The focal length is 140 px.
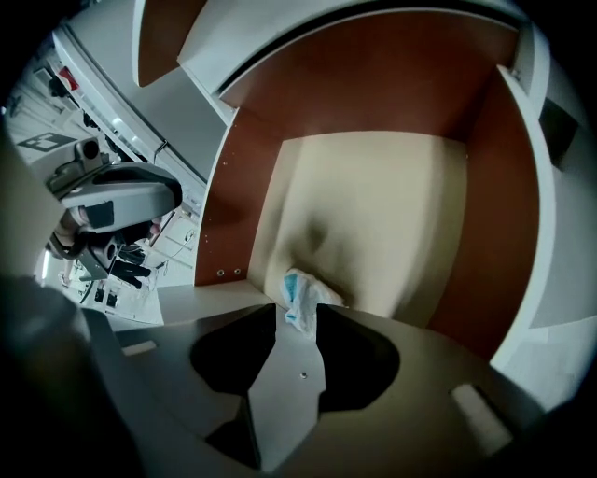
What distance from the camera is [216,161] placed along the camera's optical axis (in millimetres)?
160

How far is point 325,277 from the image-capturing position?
0.162 metres

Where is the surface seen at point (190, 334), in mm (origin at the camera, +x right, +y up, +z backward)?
(-40, -36, -39)

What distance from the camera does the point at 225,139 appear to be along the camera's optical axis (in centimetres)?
15.7

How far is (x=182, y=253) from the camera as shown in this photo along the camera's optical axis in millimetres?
1251

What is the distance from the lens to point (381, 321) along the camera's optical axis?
59mm

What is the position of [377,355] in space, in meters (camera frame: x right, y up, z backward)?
(0.030, -0.044, -0.041)

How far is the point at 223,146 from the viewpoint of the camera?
6.25 inches

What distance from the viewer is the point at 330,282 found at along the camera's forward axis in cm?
15.8

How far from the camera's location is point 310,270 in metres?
0.174

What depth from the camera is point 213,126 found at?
1.394 feet
